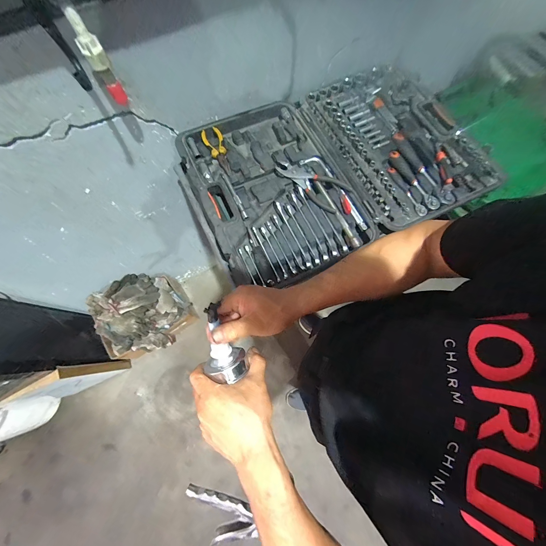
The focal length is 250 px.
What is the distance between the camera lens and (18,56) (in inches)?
17.43

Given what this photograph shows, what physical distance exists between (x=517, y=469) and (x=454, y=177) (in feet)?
2.248

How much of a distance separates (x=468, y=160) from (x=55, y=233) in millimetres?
1218

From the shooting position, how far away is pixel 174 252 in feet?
4.111

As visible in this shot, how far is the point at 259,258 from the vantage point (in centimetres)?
54.6

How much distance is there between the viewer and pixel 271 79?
734 millimetres

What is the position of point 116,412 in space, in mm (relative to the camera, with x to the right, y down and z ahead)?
(-831, 742, 1329)

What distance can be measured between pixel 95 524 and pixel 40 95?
176.0 centimetres

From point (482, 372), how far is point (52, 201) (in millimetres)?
960

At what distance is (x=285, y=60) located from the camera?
2.234ft

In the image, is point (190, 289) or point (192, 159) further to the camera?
point (190, 289)

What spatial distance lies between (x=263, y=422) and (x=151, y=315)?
1.099 m

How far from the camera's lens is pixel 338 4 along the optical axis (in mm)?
590

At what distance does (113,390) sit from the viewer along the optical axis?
1349 millimetres

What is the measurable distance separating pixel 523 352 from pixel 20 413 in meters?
1.834

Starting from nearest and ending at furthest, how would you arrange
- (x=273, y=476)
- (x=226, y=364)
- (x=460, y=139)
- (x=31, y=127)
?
(x=273, y=476), (x=226, y=364), (x=31, y=127), (x=460, y=139)

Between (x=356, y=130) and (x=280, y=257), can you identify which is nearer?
(x=280, y=257)

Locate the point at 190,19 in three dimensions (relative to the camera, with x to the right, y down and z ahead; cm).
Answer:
(-16.3, -50.2, 49.6)

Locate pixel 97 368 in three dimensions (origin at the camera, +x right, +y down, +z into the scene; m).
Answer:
(-0.797, 0.432, 1.138)

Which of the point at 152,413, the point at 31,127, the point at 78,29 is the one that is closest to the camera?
the point at 78,29

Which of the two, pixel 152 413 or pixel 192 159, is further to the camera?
pixel 152 413

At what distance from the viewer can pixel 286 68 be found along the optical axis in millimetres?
702

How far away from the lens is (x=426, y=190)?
2.095 ft
